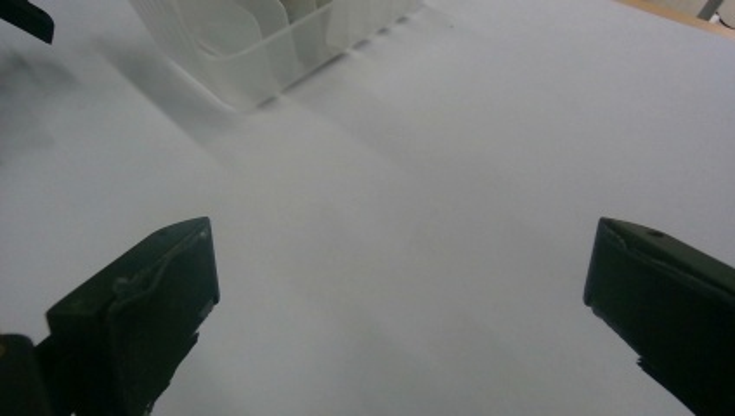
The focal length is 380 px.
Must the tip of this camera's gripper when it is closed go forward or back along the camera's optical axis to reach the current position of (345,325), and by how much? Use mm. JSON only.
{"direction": "forward", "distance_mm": 74}

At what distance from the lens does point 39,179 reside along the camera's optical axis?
24.9 cm

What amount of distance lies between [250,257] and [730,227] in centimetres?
26.6

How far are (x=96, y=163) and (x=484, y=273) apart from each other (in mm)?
261

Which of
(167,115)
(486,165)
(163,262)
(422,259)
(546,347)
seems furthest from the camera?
(167,115)

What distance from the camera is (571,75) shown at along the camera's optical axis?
0.29 metres

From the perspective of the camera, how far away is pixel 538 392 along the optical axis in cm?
16.6

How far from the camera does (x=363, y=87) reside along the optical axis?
28.8 centimetres

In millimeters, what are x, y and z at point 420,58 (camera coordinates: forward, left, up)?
(306, -44, 122)

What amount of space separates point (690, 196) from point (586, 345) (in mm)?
121

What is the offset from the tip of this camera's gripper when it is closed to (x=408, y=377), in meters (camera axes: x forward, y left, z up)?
(0.060, -0.010, -0.071)

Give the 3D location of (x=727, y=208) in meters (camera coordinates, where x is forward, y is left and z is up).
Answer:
(0.213, -0.205, -0.001)

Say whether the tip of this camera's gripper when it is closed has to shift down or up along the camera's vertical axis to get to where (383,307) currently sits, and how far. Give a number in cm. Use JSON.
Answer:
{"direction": "down", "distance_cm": 4.4}

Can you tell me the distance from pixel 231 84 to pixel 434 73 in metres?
0.15

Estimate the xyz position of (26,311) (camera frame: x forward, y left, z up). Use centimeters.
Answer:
(19.8, 18.0, -5.5)

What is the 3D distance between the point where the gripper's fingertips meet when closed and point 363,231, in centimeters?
10.4

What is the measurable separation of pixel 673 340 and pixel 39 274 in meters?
0.28

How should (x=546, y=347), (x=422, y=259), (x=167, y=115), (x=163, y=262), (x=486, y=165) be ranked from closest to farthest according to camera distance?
1. (x=163, y=262)
2. (x=546, y=347)
3. (x=422, y=259)
4. (x=486, y=165)
5. (x=167, y=115)

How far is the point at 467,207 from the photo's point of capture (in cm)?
22.2

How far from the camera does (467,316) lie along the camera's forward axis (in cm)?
18.6

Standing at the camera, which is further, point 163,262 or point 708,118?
point 708,118

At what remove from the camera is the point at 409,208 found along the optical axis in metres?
0.22

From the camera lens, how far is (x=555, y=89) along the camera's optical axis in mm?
278

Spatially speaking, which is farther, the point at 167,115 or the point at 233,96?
the point at 167,115

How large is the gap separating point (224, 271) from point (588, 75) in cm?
29.3

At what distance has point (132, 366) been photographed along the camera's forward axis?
2.32 inches

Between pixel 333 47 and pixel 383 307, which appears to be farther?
pixel 333 47
